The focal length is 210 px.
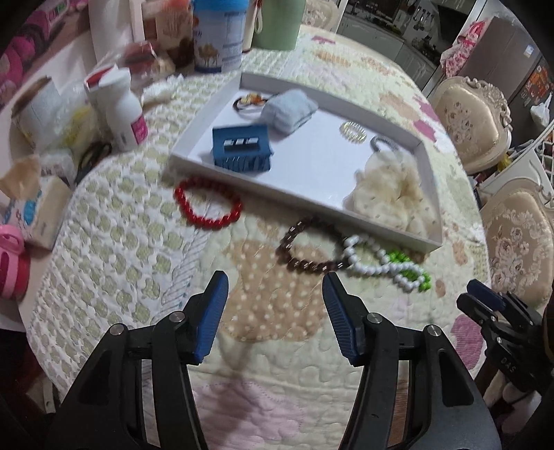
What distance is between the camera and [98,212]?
7.21 inches

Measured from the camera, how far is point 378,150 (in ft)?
0.95

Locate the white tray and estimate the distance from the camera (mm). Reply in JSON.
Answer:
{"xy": [294, 199], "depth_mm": 205}

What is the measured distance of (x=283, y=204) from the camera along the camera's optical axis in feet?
0.75

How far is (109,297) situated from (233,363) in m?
0.14

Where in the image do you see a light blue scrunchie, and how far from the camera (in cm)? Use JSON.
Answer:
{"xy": [289, 109], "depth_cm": 24.1}

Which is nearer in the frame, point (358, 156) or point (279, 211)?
point (279, 211)

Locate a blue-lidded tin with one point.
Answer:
(216,37)

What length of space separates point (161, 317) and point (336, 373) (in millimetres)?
175

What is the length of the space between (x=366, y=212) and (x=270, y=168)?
4.66 inches

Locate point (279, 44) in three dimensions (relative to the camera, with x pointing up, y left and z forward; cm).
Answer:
(46.6, -1.5, 39.6)

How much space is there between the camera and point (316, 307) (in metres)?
0.19

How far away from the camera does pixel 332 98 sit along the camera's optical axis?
0.958 feet

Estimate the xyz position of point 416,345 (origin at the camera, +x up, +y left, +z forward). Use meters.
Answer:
(-0.047, -0.057, 0.061)

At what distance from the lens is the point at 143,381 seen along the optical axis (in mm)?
134

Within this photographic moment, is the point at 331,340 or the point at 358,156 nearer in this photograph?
the point at 331,340

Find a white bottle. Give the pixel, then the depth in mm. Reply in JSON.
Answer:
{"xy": [119, 107], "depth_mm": 169}

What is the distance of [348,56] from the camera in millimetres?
492

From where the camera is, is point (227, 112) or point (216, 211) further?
point (227, 112)

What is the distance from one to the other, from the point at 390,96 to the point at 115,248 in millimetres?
626

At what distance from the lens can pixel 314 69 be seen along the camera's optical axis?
387mm

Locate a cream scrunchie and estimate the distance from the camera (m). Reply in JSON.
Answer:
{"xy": [387, 188], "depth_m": 0.223}
